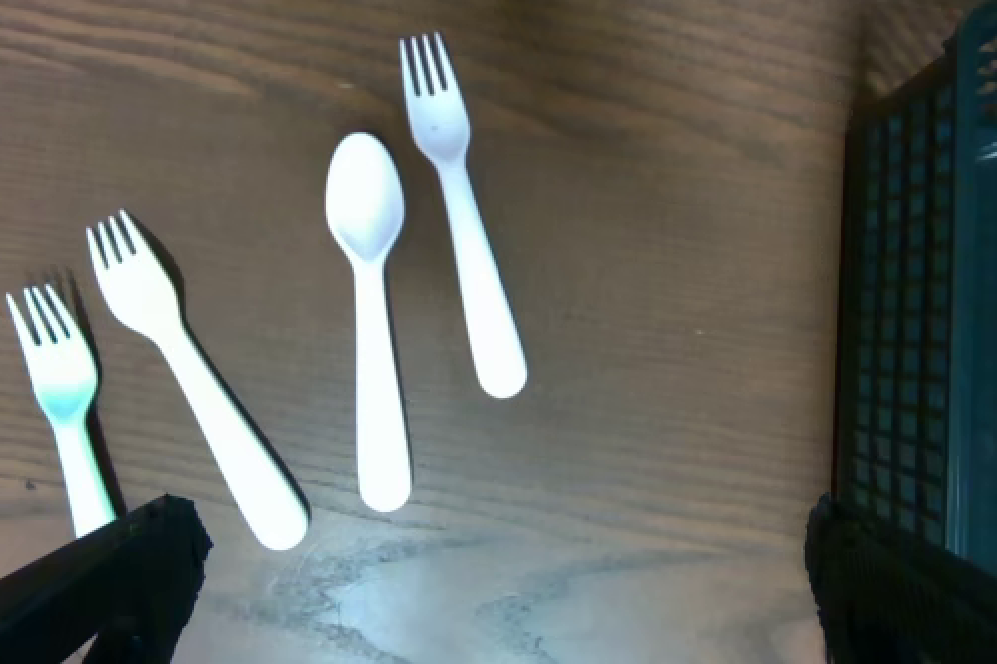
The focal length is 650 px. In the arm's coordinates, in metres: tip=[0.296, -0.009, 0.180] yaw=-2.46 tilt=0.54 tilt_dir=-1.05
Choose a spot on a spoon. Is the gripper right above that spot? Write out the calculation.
Spoon: pixel (362, 185)
Spot straight below the gripper: (454, 412)
Gap right in the image ≈ -0.041 m
Gap up in the image ≈ 0.097 m
Image right, in the arm's axes = (cos(yaw), sin(yaw)) = (cos(-2.46), sin(-2.46)) = (-0.777, -0.630)
Image up, in the arm's axes = (-sin(yaw), cos(yaw)) = (0.630, -0.777)
Move = gap right × image right + gap up × image up = -0.041 × (-0.777, -0.630) + 0.097 × (0.630, -0.777) = (0.093, -0.050) m
New position = tip + move = (0.296, -0.009) + (0.093, -0.050) = (0.389, -0.059) m
Distance to move = √(0.093² + (-0.050)²) = 0.106 m
Lined up (within 0.02 m)? 0.106 ≥ 0.02, so no
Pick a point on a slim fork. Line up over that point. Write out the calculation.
Slim fork: pixel (434, 97)
Spot straight below the gripper: (454, 412)
Gap right in the image ≈ -0.012 m
Gap up in the image ≈ 0.138 m
Image right, in the arm's axes = (cos(yaw), sin(yaw)) = (cos(-2.46), sin(-2.46)) = (-0.777, -0.630)
Image up, in the arm's axes = (-sin(yaw), cos(yaw)) = (0.630, -0.777)
Move = gap right × image right + gap up × image up = -0.012 × (-0.777, -0.630) + 0.138 × (0.630, -0.777) = (0.096, -0.100) m
New position = tip + move = (0.296, -0.009) + (0.096, -0.100) = (0.392, -0.109) m
Distance to move = √(0.096² + (-0.100)²) = 0.139 m
Lined up before moving (within 0.02 m)? 0.139 ≥ 0.02, so no
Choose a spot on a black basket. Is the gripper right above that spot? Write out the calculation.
Black basket: pixel (936, 245)
Spot straight below the gripper: (454, 412)
Gap right in the image ≈ 0.170 m
Gap up in the image ≈ 0.067 m
Image right, in the arm's axes = (cos(yaw), sin(yaw)) = (cos(-2.46), sin(-2.46)) = (-0.777, -0.630)
Image up, in the arm's axes = (-sin(yaw), cos(yaw)) = (0.630, -0.777)
Move = gap right × image right + gap up × image up = 0.170 × (-0.777, -0.630) + 0.067 × (0.630, -0.777) = (-0.090, -0.159) m
New position = tip + move = (0.296, -0.009) + (-0.090, -0.159) = (0.206, -0.168) m
Distance to move = √((-0.090)² + (-0.159)²) = 0.183 m
Lined up (within 0.02 m)? 0.183 ≥ 0.02, so no
